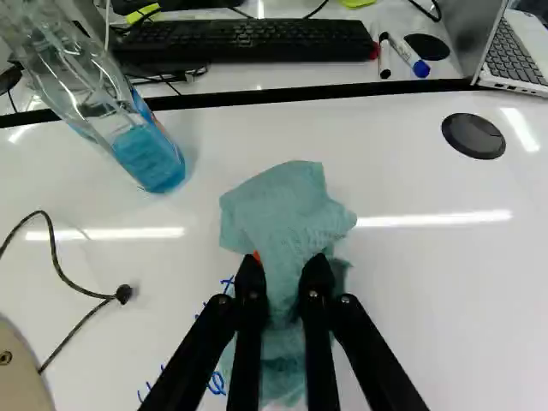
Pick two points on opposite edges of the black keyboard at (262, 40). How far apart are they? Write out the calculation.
Real span ≈ 42.8 cm
Edges: (121, 42), (371, 39)
Apparent span = √((371 − 121)² + (42 − 39)²) = 250 px
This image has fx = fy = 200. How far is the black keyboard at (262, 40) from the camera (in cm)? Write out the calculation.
Depth = focal length × real span ÷ apparent span = 200 × 42.8 ÷ 250 = 34.2 cm
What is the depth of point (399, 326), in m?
0.197
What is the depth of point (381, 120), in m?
0.309
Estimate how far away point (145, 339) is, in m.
0.194
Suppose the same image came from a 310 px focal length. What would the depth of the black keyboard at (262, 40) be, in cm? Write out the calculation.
Depth = focal length × real span ÷ apparent span = 310 × 42.8 ÷ 250 = 53.1 cm
